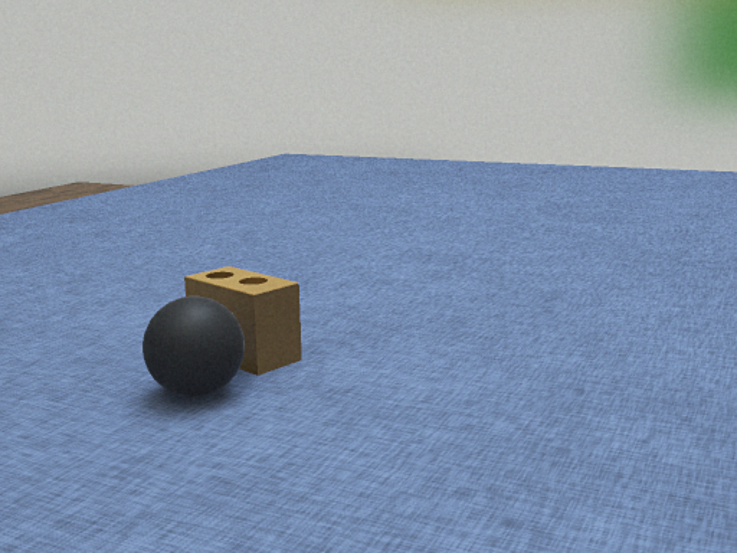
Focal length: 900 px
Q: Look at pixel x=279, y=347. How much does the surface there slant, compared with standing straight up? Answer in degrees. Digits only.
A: 0
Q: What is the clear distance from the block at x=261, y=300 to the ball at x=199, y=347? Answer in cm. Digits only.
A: 1.3
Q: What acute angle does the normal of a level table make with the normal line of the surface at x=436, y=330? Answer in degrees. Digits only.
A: 0
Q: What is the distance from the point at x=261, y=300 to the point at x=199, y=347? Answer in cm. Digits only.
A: 6.4
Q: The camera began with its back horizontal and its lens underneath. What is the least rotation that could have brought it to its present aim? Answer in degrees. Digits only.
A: 76
